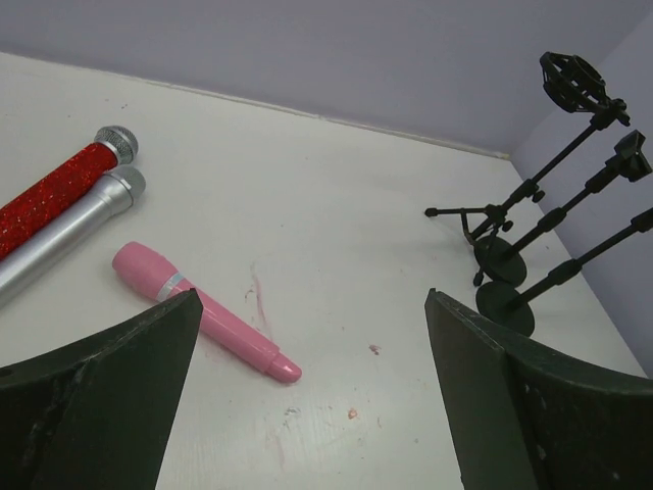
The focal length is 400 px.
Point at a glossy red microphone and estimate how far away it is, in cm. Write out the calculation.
Location: (59, 189)
Edges: (49, 173), (72, 204)
Size in pixels = sqrt((72 - 49)^2 + (204 - 173)^2) = 39 px
Actual size: about 4.2 cm
Distance from the camera = focal length * actual size / size in pixels = 400 * 4.2 / 39 = 43.1 cm
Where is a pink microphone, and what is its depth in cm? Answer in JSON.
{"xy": [139, 265], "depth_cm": 42.2}
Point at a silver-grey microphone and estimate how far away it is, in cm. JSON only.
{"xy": [118, 188], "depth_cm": 45.8}
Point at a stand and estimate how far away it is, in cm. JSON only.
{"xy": [500, 303], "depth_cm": 65.2}
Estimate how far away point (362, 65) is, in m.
0.735
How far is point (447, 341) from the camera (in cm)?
12.4
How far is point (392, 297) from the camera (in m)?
0.587
